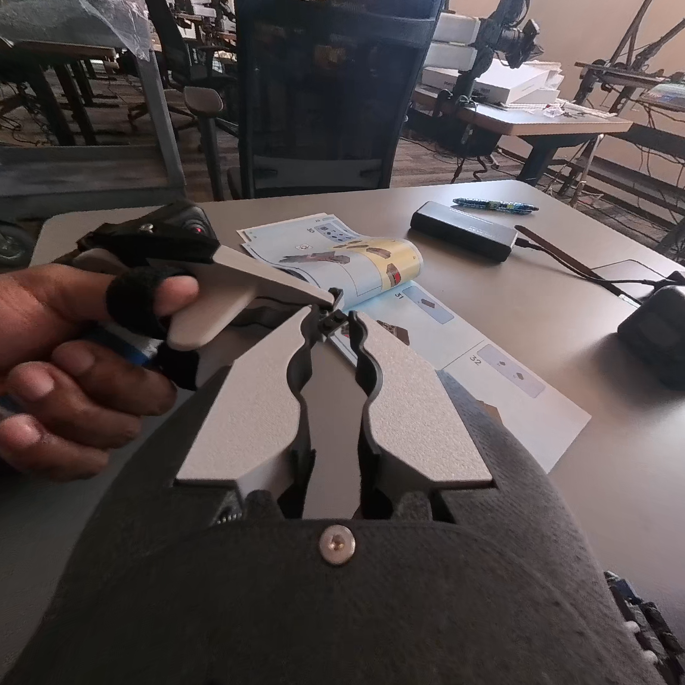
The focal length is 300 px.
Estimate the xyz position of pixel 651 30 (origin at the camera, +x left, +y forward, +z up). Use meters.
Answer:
(-2.524, 2.463, 2.552)

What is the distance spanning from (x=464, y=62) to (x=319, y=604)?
134.8 cm

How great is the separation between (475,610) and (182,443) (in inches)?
2.53

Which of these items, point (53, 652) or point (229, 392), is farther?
point (229, 392)

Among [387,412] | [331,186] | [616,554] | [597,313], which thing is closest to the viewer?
[387,412]

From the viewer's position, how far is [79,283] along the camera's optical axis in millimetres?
131

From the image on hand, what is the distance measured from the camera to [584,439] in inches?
8.75

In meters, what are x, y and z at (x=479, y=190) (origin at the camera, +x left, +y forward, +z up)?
(-0.243, 0.536, 0.271)

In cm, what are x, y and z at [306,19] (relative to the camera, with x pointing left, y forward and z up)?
(7.3, 58.9, 64.3)

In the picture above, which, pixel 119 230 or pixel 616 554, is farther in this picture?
pixel 616 554

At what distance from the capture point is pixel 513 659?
0.04 meters

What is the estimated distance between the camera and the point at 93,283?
0.13 m

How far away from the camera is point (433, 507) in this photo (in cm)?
6.4

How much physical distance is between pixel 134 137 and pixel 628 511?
3.93 meters

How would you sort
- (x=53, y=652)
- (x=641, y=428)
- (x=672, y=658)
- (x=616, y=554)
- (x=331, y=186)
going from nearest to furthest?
1. (x=53, y=652)
2. (x=672, y=658)
3. (x=616, y=554)
4. (x=641, y=428)
5. (x=331, y=186)

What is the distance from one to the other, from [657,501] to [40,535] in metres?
0.36

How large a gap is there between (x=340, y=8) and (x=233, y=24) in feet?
11.37

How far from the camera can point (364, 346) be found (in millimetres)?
106

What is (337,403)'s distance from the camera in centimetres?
21.8

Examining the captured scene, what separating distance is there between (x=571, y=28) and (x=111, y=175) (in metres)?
4.28

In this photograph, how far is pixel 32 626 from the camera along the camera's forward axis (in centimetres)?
12.8

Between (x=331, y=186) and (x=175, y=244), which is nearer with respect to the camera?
(x=175, y=244)

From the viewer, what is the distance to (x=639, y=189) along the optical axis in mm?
2276
